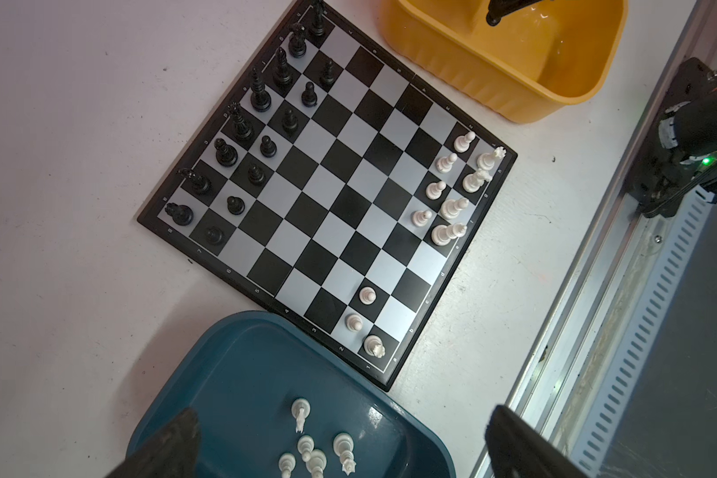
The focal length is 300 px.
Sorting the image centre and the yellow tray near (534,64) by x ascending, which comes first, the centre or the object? The centre
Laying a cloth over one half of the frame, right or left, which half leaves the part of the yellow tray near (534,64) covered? Right
